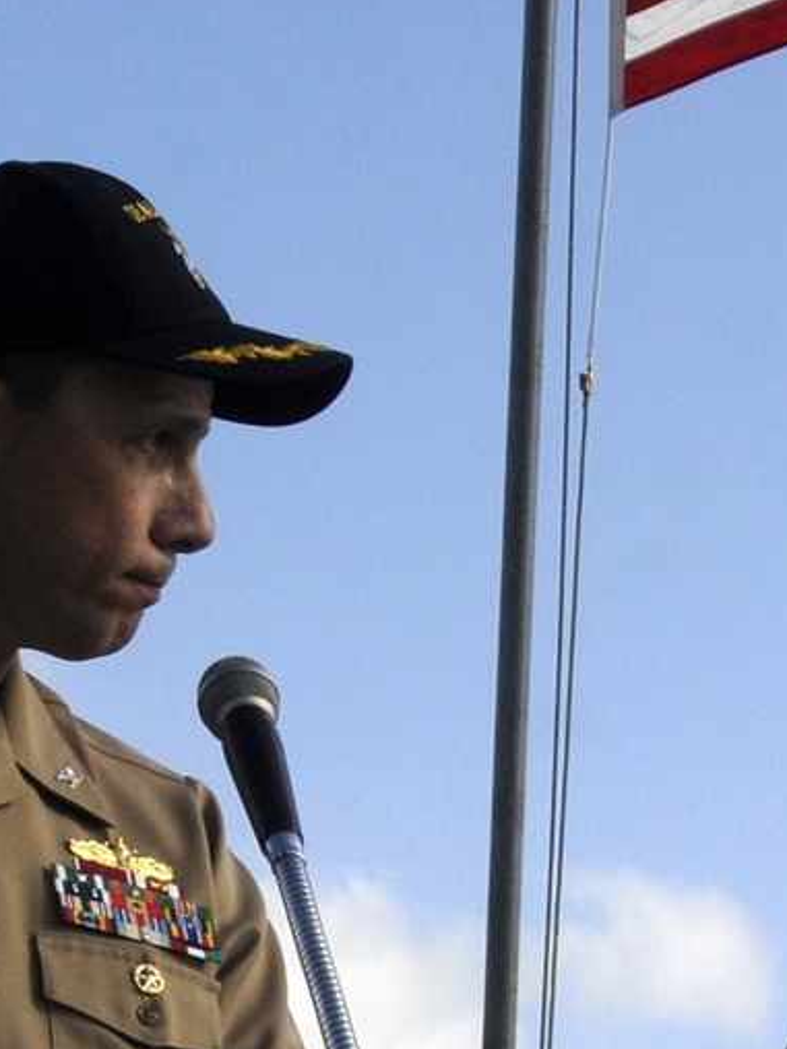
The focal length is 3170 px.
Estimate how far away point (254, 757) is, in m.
3.15
